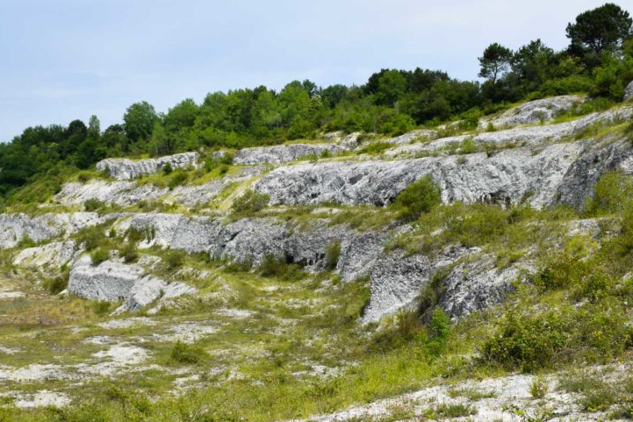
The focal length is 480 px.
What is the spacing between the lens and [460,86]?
73415 mm

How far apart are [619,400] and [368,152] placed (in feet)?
148

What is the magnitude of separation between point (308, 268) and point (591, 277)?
77.3ft

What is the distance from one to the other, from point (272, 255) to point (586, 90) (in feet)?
142

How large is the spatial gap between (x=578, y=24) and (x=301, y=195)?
5497 centimetres

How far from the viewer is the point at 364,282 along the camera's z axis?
28115 millimetres

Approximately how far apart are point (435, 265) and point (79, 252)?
46.8 metres

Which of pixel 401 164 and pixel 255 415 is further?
pixel 401 164

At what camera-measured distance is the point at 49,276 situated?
56.3m

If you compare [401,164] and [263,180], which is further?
[263,180]

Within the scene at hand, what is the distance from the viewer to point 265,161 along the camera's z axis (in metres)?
68.4

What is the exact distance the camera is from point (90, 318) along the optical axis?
3570cm

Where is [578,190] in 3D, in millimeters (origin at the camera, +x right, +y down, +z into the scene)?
(13644, -1048, 24262)

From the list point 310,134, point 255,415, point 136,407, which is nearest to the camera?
point 255,415

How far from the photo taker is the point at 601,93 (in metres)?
49.3

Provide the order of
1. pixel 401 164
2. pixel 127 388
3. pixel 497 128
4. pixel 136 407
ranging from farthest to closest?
pixel 497 128, pixel 401 164, pixel 127 388, pixel 136 407

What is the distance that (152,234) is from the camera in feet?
170

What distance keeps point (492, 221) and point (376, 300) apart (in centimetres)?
672

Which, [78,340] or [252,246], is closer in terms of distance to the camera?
[78,340]

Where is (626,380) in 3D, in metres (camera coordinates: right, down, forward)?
(5.33, 2.91, 7.81)

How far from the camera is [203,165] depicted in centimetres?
7771

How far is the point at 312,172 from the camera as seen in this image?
4793cm

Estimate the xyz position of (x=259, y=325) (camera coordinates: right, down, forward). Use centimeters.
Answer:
(-299, 608, 2505)
